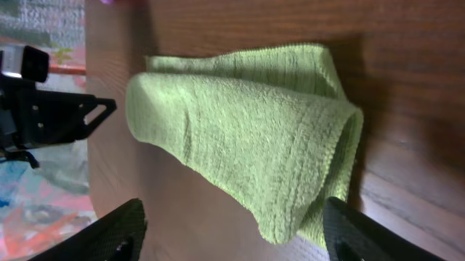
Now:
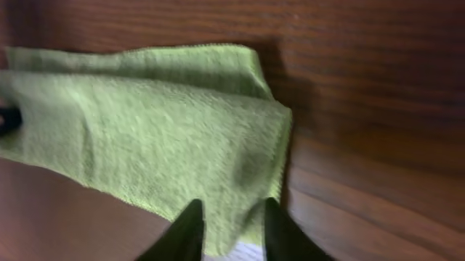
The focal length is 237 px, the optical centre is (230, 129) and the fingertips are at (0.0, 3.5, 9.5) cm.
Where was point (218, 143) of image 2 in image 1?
[282, 138]
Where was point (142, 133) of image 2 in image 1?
[226, 124]
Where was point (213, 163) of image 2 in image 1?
[277, 156]
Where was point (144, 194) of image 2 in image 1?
[223, 178]
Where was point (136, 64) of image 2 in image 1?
[226, 66]
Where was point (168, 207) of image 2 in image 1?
[241, 192]
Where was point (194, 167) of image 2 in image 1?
[263, 158]
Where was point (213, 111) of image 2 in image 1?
[281, 108]
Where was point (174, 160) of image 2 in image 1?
[249, 151]
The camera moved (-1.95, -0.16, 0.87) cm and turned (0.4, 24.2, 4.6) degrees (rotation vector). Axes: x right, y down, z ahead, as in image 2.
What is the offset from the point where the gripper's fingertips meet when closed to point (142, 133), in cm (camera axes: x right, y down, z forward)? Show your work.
In image 1: (226, 124)
Lens distortion: small
With the camera's turn undone = (226, 124) rotated by (-0.4, -24.2, -4.6) degrees = (118, 130)
Shift in x = 118 - 142 = -24 px
Pixels from centre = 118 - 230 = -112 px
Depth = (focal length × move right - pixels from centre × move ahead) / shift = (237 × (-1.95) - (-112) × 0.87) / (-24) = (-462.15 - (-97.44)) / (-24) = -364.71 / (-24) = 15.2 cm
Right of the camera = (x - centre x) × depth / focal length = (142 - 230) × 15.2 / 237 = -5.6 cm
Down from the camera = (y - centre y) × depth / focal length = (133 - 129) × 15.2 / 237 = 0.3 cm
From the fingertips = (right, down, depth) - fingertips = (-5.6, 0.3, 15.2) - (0.0, 3.5, 9.5) = (-5.6, -3.2, 5.7) cm
Between the fingers? no
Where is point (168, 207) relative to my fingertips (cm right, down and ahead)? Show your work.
In image 1: (241, 192)
Lens distortion: small
With the camera's turn undone = (241, 192) rotated by (-0.4, -24.2, -4.6) degrees = (142, 201)
Shift in x = 142 - 168 = -26 px
Pixels from centre = 142 - 230 = -88 px
Depth = (focal length × move right - pixels from centre × move ahead) / shift = (237 × (-1.95) - (-88) × 0.87) / (-26) = (-462.15 - (-76.56)) / (-26) = -385.59 / (-26) = 14.8 cm
Right of the camera = (x - centre x) × depth / focal length = (168 - 230) × 14.8 / 237 = -3.9 cm
Down from the camera = (y - centre y) × depth / focal length = (207 - 129) × 14.8 / 237 = 4.9 cm
From the fingertips = (right, down, depth) - fingertips = (-3.9, 4.9, 14.8) - (0.0, 3.5, 9.5) = (-3.9, 1.4, 5.3) cm
Between the fingers? no
